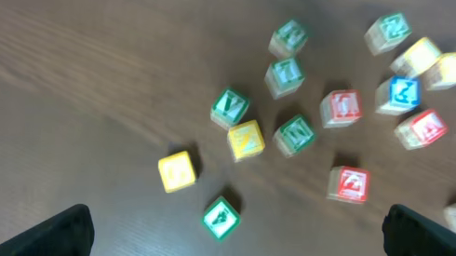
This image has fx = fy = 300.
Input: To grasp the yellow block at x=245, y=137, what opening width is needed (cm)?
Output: 3.3 cm
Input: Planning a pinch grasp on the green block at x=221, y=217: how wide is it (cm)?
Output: 3.1 cm
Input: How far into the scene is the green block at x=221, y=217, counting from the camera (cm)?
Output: 28.9 cm
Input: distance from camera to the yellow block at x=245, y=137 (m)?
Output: 0.308 m
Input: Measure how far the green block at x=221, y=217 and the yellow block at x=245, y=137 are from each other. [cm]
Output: 8.1 cm
